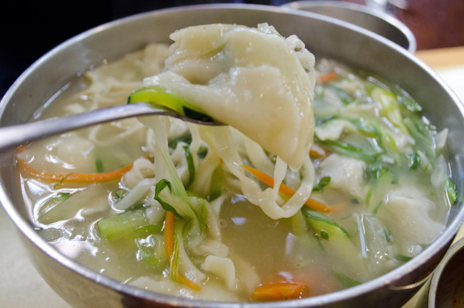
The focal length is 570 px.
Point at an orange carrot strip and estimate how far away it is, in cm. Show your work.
Pixel: (70, 175)
Edge pixels: (19, 167), (131, 168)
Size in the image = sqrt((131 - 19)^2 + (168 - 167)^2) = 112 px
Actual size ≈ 4.8 cm
Depth = focal length * actual size / size in the image = 570 * 4.8 / 112 = 24.4 cm
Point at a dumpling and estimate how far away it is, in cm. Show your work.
Pixel: (247, 83)
Edge pixels: (170, 37), (313, 124)
Size in the image = sqrt((313 - 170)^2 + (124 - 37)^2) = 167 px
Actual size ≈ 6.0 cm
Depth = focal length * actual size / size in the image = 570 * 6.0 / 167 = 20.5 cm
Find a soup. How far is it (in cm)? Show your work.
Pixel: (220, 217)
Edge pixels: (24, 190), (454, 193)
Size in the image = sqrt((454 - 24)^2 + (193 - 190)^2) = 430 px
Actual size ≈ 17.8 cm
Depth = focal length * actual size / size in the image = 570 * 17.8 / 430 = 23.6 cm
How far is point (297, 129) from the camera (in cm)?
20.2
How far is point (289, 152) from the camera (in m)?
0.204
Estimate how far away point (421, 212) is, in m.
0.229
